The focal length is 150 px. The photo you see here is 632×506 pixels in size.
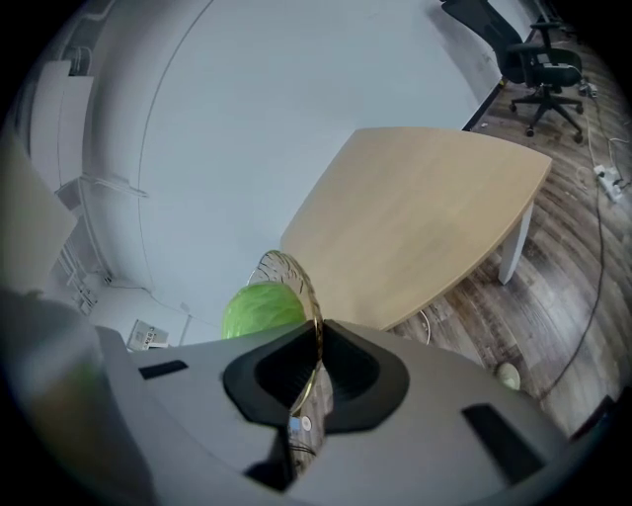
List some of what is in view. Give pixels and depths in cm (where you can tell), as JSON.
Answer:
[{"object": "light wooden table", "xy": [424, 213], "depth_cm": 24.5}, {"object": "white wall", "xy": [247, 119], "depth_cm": 65.5}, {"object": "round green vegetable", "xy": [258, 308]}, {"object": "black office chair", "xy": [538, 59]}]

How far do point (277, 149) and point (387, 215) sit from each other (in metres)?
0.844

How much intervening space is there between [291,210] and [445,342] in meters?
1.279

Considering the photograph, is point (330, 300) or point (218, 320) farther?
point (218, 320)

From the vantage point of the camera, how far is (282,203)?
105.0cm

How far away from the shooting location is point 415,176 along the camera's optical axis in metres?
0.290

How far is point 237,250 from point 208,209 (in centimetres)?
43.9

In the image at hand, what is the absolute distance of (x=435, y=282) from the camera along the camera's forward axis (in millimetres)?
188

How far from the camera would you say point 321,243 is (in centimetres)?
56.2

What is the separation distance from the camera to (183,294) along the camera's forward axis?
1.543 meters

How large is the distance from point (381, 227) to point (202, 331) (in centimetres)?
271.4

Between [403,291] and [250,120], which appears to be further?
[250,120]

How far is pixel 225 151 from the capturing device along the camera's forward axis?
2.465 ft

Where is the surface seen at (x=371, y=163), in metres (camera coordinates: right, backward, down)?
(0.191, -0.470, -0.313)

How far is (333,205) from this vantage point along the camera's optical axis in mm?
608

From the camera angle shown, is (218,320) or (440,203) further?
(218,320)

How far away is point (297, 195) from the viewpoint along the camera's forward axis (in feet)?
3.375

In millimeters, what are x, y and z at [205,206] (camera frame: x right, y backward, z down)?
(-852, -948, -344)
